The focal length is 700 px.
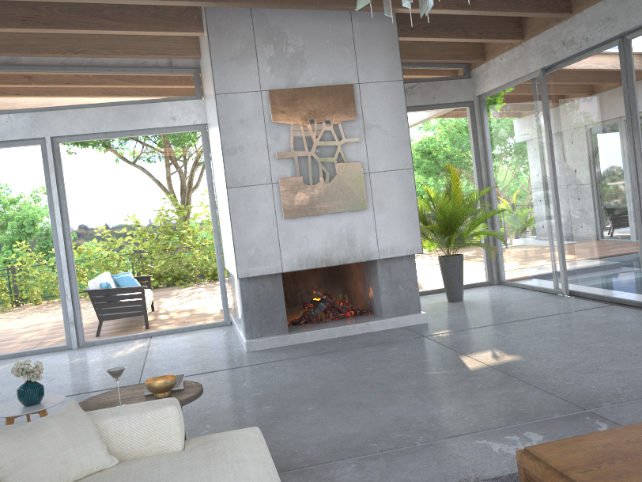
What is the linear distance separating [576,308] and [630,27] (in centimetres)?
293

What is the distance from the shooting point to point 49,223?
354 inches

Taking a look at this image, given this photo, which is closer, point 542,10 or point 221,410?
point 221,410

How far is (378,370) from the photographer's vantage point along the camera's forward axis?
5.84 meters

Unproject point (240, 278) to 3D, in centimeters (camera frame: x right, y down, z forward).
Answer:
(-84, 40, 745)

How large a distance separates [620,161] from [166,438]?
5.59 metres

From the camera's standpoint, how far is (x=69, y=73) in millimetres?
8983

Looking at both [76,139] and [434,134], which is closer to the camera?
[76,139]

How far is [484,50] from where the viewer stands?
947 centimetres

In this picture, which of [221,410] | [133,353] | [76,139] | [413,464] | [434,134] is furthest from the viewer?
[434,134]

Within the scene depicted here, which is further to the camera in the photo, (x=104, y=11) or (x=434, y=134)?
(x=434, y=134)

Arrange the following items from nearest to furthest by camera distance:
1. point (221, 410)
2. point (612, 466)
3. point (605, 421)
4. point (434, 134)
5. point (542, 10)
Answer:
1. point (612, 466)
2. point (605, 421)
3. point (221, 410)
4. point (542, 10)
5. point (434, 134)

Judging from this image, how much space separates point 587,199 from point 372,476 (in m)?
5.29

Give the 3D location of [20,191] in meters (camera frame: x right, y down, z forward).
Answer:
(-3.75, -0.62, 8.91)

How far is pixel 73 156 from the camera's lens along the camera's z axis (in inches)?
355

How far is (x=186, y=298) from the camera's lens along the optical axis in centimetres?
933

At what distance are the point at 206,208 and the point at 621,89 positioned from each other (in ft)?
17.3

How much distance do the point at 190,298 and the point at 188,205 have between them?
1.23 metres

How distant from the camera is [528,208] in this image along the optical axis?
8994 mm

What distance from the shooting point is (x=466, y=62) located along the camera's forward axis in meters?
9.57

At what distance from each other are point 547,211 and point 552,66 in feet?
5.74

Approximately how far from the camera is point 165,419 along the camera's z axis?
3483mm

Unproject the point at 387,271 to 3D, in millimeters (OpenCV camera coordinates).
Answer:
(743, 333, 7762)
